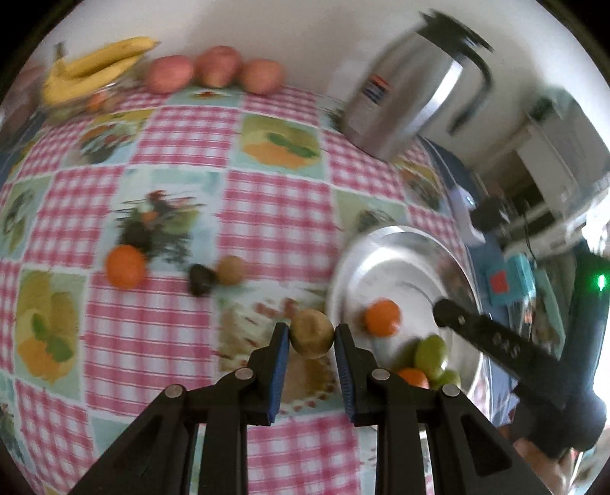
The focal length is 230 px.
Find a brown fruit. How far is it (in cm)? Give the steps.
Location: (312, 332)
Endpoints: (292, 318), (329, 349)
Size in the image = sqrt((329 - 292)^2 + (349 - 318)^2) = 48 px
Actual size: about 2.5 cm
Depth = focal length * actual size / size in the image = 230 * 2.5 / 48 = 12.0 cm
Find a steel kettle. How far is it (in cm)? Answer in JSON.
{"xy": [395, 88], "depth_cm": 22.5}
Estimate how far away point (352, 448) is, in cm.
16.8
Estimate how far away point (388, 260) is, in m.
0.255
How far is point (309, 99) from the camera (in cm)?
33.6
